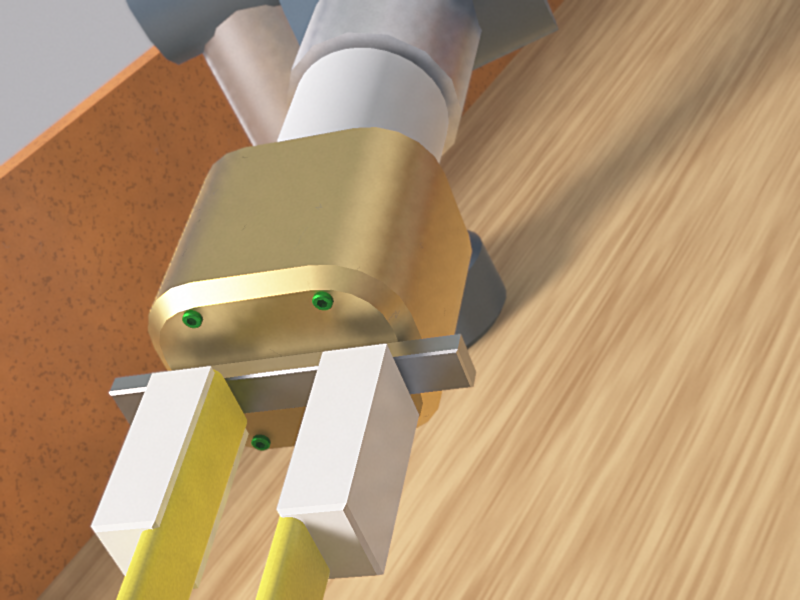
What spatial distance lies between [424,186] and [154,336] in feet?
0.25

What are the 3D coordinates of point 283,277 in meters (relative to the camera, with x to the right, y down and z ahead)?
(-0.027, -0.005, 0.366)

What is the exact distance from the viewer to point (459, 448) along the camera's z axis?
0.62m

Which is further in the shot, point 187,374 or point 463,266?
point 463,266

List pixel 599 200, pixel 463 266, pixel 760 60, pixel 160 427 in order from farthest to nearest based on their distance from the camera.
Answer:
pixel 760 60 > pixel 599 200 > pixel 463 266 > pixel 160 427

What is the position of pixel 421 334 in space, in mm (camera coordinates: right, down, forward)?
(5, 8, 373)

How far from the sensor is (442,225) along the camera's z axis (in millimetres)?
399

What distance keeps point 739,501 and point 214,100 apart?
416mm

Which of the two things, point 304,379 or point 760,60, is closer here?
point 304,379

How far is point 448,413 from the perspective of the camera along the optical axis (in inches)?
25.82

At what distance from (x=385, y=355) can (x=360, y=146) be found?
2.49 inches

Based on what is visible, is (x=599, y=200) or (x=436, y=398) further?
(x=599, y=200)

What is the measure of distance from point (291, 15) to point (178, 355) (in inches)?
5.70

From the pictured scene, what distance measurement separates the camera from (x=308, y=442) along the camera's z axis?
0.34 meters

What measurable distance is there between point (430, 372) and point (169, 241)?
1.433 ft

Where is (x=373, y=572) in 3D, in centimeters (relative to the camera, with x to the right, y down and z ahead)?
(-0.6, 5.9, 33.9)

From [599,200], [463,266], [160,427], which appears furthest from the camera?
[599,200]

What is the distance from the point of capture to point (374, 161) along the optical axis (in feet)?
1.28

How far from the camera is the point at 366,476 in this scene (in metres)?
0.34

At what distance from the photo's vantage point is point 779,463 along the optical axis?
515 millimetres

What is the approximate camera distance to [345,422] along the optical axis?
345mm

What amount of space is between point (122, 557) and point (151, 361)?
0.41m

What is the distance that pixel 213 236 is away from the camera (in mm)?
386
